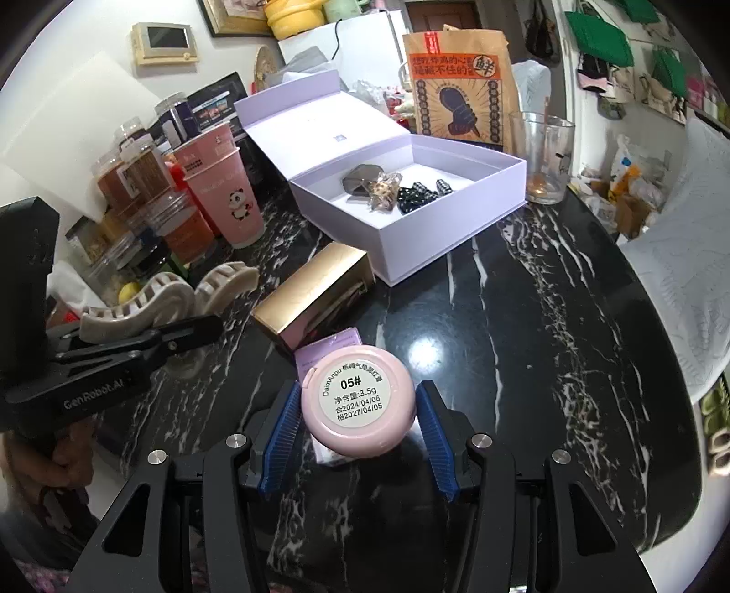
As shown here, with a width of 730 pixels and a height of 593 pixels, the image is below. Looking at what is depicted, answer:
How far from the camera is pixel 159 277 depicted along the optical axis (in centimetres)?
14.2

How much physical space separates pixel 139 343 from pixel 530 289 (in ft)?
0.908

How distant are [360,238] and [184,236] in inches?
11.16

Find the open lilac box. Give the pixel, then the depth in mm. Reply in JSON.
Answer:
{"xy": [456, 215], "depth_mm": 241}

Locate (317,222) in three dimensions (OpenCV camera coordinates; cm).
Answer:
(-5.4, -11.5, 34.9)

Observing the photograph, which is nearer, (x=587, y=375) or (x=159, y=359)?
(x=159, y=359)

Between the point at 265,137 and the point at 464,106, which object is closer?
the point at 464,106

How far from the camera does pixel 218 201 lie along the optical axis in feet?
1.029

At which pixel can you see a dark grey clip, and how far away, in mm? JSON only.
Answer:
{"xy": [363, 180], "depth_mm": 341}

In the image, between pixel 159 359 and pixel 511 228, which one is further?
pixel 511 228

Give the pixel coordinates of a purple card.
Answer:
(326, 349)

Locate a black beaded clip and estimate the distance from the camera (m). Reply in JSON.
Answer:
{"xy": [418, 194], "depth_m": 0.299}

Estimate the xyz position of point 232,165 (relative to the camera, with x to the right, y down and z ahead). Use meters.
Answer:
(-0.162, -0.186, 0.296)

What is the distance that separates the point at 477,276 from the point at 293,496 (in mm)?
225

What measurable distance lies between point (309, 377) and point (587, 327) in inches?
8.20

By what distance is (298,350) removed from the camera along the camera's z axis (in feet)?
0.676

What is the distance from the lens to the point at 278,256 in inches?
13.11

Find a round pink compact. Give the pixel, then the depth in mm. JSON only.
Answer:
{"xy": [358, 402], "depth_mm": 108}

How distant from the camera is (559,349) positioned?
0.545 feet

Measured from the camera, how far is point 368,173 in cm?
35.0

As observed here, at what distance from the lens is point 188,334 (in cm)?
14.0

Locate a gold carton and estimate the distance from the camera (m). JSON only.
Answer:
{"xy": [315, 292], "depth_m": 0.208}

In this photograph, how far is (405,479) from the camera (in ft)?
0.464
